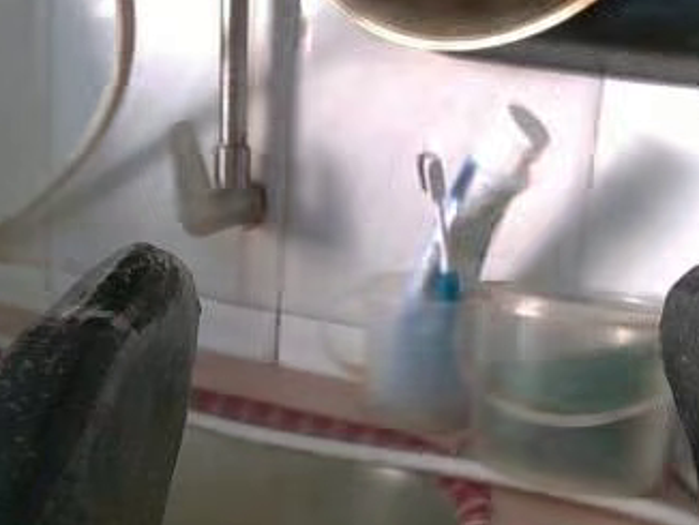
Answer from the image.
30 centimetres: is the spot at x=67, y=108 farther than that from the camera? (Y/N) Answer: Y
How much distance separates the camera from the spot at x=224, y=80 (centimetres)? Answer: approx. 53.1 centimetres
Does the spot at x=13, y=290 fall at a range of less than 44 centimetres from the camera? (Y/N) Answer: N
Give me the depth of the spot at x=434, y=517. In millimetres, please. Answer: approx. 437 millimetres
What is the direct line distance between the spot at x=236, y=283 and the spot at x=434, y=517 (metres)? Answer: approx. 0.226 metres
